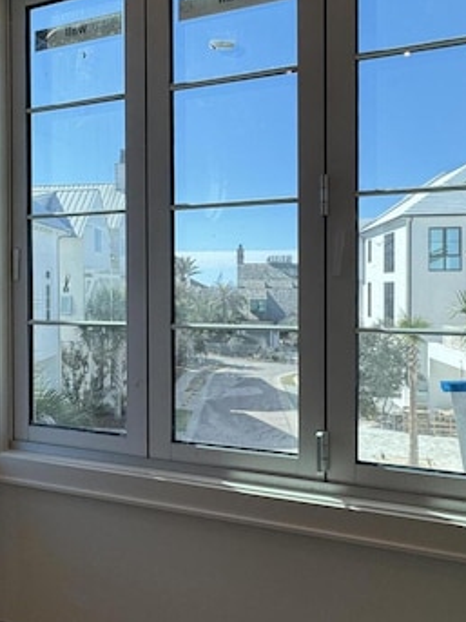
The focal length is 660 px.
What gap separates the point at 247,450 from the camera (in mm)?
2019

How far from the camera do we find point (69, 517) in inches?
84.7

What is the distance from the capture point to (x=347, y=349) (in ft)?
6.17

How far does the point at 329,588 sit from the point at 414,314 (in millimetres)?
779

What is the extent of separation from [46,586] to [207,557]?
63 centimetres

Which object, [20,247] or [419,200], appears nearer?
[419,200]

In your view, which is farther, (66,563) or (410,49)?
(66,563)

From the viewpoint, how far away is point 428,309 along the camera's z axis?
6.02 feet

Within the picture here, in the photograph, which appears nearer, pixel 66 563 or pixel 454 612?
pixel 454 612

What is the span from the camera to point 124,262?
2.13 m

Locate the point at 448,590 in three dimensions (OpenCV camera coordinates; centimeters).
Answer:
(53, 70, 176)

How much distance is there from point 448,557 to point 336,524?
276mm

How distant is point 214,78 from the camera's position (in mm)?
2001

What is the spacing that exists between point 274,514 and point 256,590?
0.24 m

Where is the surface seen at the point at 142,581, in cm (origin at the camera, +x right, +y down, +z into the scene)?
(-30, 85, 206)

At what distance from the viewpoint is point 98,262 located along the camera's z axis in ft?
7.16

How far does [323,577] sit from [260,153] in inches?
47.7

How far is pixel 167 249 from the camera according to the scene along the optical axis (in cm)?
206

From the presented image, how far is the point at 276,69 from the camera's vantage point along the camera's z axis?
1.93m

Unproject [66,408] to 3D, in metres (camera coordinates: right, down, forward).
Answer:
(-0.60, 0.34, 2.26)

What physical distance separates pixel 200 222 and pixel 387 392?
74 cm
